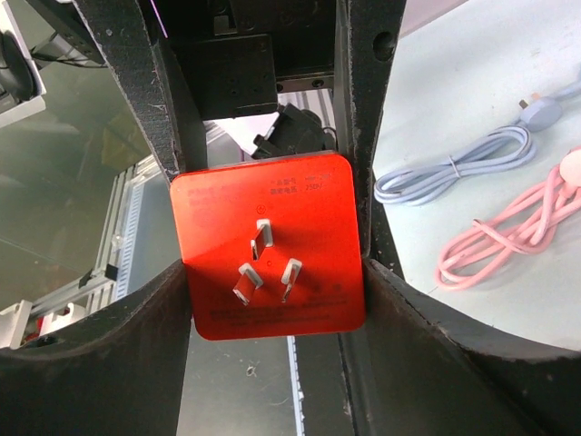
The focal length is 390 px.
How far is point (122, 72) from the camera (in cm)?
13.1
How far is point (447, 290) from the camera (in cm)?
39.7
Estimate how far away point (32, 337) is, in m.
0.848
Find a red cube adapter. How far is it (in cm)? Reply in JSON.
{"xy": [264, 213], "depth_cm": 12.7}
